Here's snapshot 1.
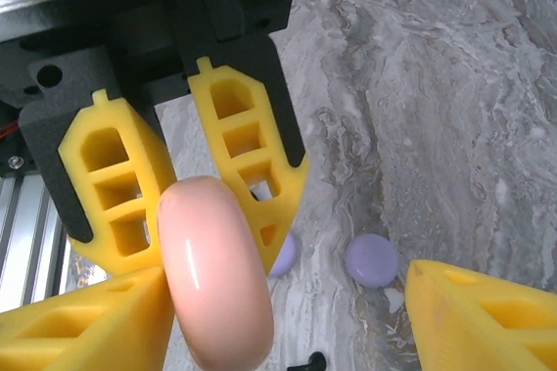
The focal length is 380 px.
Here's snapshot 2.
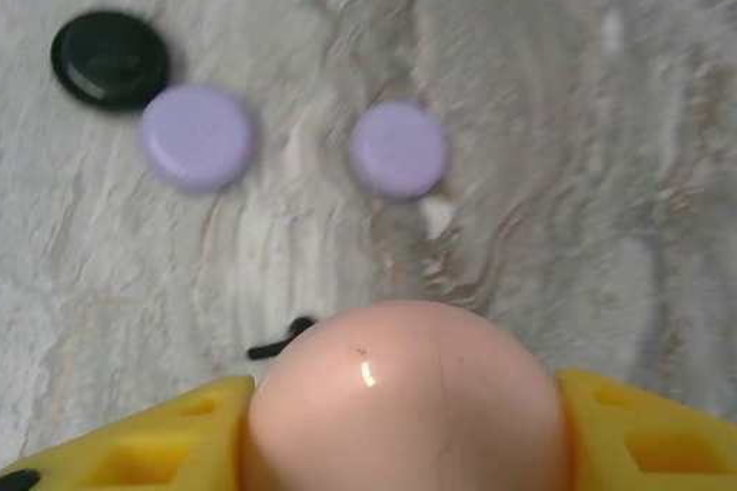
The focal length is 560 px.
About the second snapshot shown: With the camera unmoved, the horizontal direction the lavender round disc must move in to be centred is right.
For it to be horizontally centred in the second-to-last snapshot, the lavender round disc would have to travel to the left.
